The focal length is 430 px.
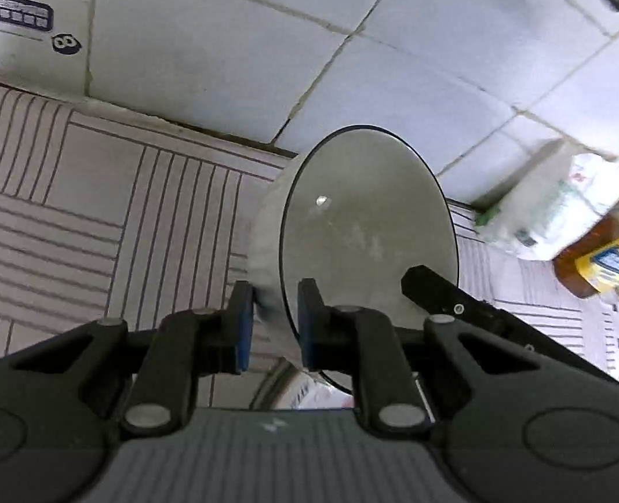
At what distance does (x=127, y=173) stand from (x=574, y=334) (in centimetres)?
49.7

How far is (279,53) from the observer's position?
0.244m

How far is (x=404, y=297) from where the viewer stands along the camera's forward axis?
22.6 cm

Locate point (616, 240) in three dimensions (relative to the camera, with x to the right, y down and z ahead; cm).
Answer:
(33.7, 0.0, 39.1)

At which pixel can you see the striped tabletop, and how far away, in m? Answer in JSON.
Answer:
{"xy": [24, 203], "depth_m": 0.229}

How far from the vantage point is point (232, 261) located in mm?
286

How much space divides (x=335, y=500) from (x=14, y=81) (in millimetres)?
325

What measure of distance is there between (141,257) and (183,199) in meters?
0.050

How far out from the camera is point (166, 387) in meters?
0.070

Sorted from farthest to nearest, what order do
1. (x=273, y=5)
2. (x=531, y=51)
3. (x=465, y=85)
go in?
(x=465, y=85) → (x=531, y=51) → (x=273, y=5)

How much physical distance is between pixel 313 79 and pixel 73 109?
0.167 m

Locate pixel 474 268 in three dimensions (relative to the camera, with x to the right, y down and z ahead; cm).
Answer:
(15.7, 1.9, 39.3)

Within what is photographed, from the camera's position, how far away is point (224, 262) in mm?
284

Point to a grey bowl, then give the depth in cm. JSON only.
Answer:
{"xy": [369, 232], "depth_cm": 22.7}

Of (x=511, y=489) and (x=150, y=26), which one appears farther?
(x=150, y=26)

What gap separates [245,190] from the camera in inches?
12.02

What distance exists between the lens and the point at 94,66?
0.243 meters

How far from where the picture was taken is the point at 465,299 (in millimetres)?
202

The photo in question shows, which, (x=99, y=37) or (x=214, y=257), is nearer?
(x=99, y=37)

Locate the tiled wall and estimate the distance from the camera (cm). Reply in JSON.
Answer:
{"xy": [221, 6], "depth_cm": 20.9}
